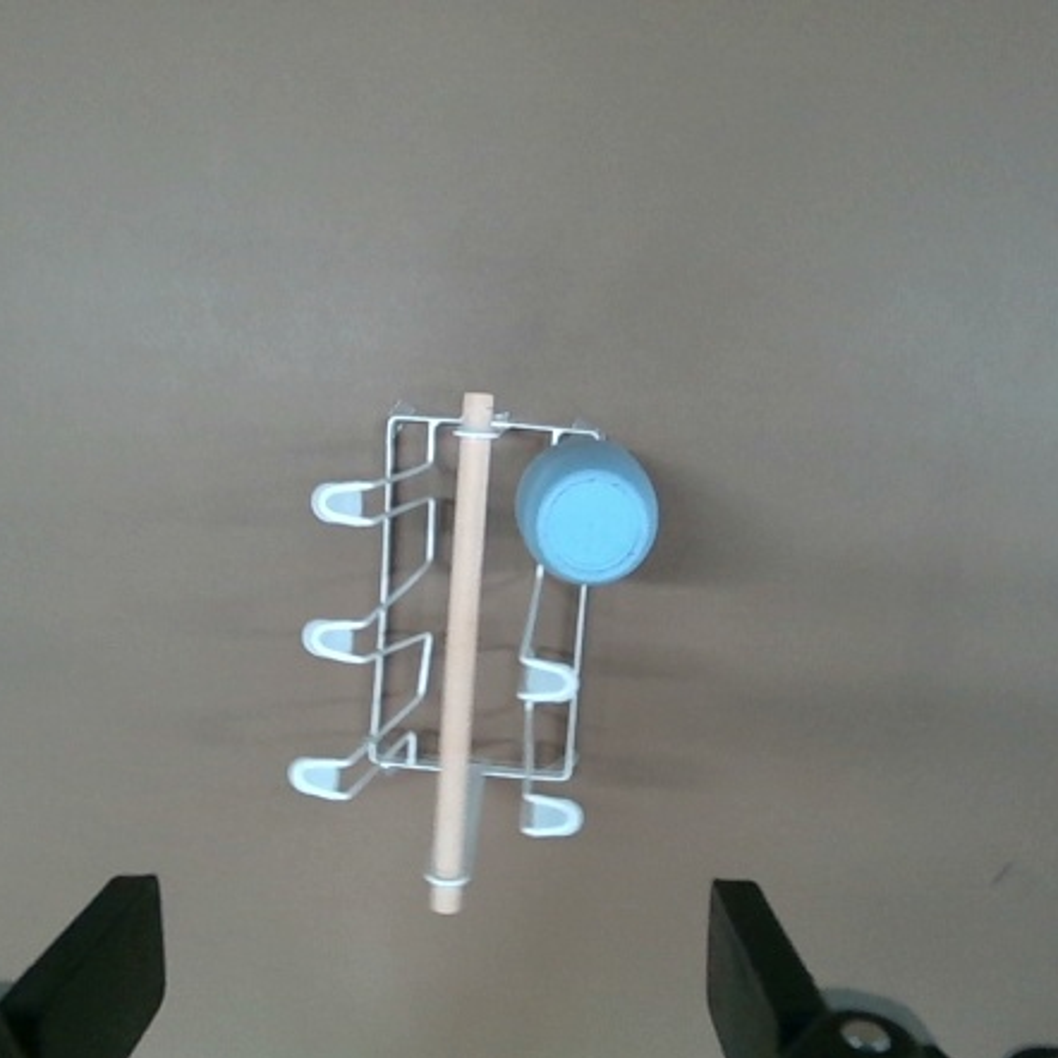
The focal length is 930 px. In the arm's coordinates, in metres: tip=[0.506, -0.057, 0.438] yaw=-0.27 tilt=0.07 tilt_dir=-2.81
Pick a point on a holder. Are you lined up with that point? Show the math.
Holder: pixel (463, 645)
Going straight down, the gripper lands at: (520, 592)
Gap right in the image ≈ -0.020 m
Gap up in the image ≈ 0.001 m
Image right, in the arm's axes = (cos(yaw), sin(yaw)) = (cos(-0.27), sin(-0.27)) = (0.964, -0.267)
Image up, in the arm's axes = (-sin(yaw), cos(yaw)) = (0.267, 0.964)
Move = gap right × image right + gap up × image up = -0.020 × (0.964, -0.267) + 0.001 × (0.267, 0.964) = (-0.019, 0.006) m
New position = tip + move = (0.506, -0.057) + (-0.019, 0.006) = (0.487, -0.051) m
Length of the move = √((-0.019)² + 0.006²) = 0.01992 m
Lined up (within 0.02 m)? 0.01992 < 0.02, so yes
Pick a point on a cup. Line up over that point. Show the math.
Cup: pixel (590, 508)
Going straight down, the gripper lands at: (520, 592)
Gap right in the image ≈ 0.039 m
Gap up in the image ≈ 0.062 m
Image right, in the arm's axes = (cos(yaw), sin(yaw)) = (cos(-0.27), sin(-0.27)) = (0.964, -0.267)
Image up, in the arm's axes = (-sin(yaw), cos(yaw)) = (0.267, 0.964)
Move = gap right × image right + gap up × image up = 0.039 × (0.964, -0.267) + 0.062 × (0.267, 0.964) = (0.054, 0.049) m
New position = tip + move = (0.506, -0.057) + (0.054, 0.049) = (0.560, -0.008) m
Length of the move = √(0.054² + 0.049²) = 0.073 m
Lined up before moving (within 0.02 m)? 0.073 ≥ 0.02, so no
